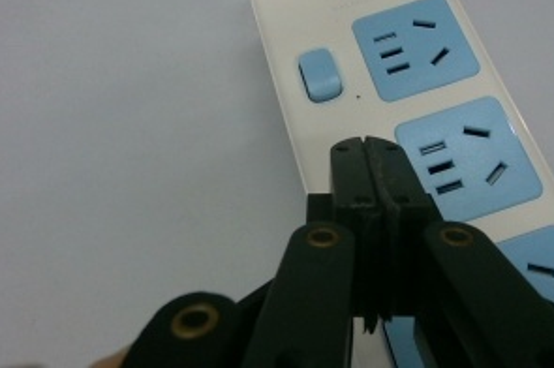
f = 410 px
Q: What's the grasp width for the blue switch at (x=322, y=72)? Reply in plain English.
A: Edge to edge, the blue switch at (x=322, y=72) spans 0.012 m.
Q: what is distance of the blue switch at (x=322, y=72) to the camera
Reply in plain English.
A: The blue switch at (x=322, y=72) appears at a camera distance of 0.134 m.
